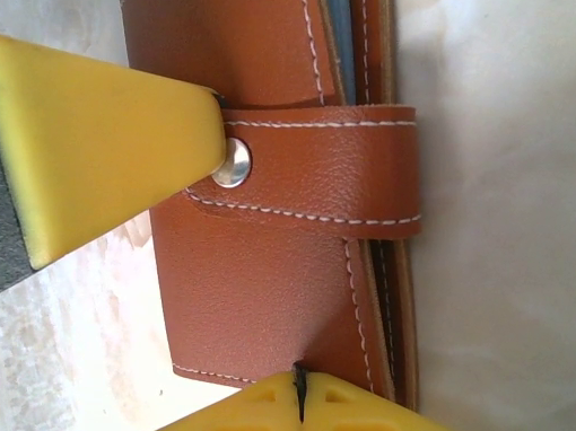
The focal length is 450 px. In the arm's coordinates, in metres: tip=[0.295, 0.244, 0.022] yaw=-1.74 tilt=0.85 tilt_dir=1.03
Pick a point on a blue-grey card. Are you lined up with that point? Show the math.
Blue-grey card: pixel (336, 10)
Going straight down, the gripper lands at: (346, 375)
Error right in the picture ≈ 0.005 m, after correcting for the viewing angle (in raw pixels, the point is left of the landing spot)
Error up in the picture ≈ 0.075 m
Picture right, in the arm's axes = (cos(yaw), sin(yaw)) = (cos(-1.74), sin(-1.74)) = (-0.168, -0.986)
Picture up, in the arm's axes = (-sin(yaw), cos(yaw)) = (0.986, -0.168)
Move = error right * picture right + error up * picture up = 0.005 * (-0.168, -0.986) + 0.075 * (0.986, -0.168) = (0.073, -0.018) m
New position = tip + move = (0.295, 0.244) + (0.073, -0.018) = (0.368, 0.226) m
Length of the move = sqrt(0.073^2 + (-0.018)^2) = 0.075 m
Lined up (within 0.02 m)? 0.075 >= 0.02, so no
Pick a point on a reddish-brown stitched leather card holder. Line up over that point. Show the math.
Reddish-brown stitched leather card holder: pixel (279, 281)
Going straight down, the gripper lands at: (346, 375)
Error right in the picture ≈ -0.005 m
Error up in the picture ≈ 0.024 m
Picture right, in the arm's axes = (cos(yaw), sin(yaw)) = (cos(-1.74), sin(-1.74)) = (-0.168, -0.986)
Picture up, in the arm's axes = (-sin(yaw), cos(yaw)) = (0.986, -0.168)
Move = error right * picture right + error up * picture up = -0.005 * (-0.168, -0.986) + 0.024 * (0.986, -0.168) = (0.025, 0.001) m
New position = tip + move = (0.295, 0.244) + (0.025, 0.001) = (0.320, 0.245) m
Length of the move = sqrt(0.025^2 + 0.001^2) = 0.025 m
Already lined up (within 0.02 m)? 0.025 >= 0.02, so no
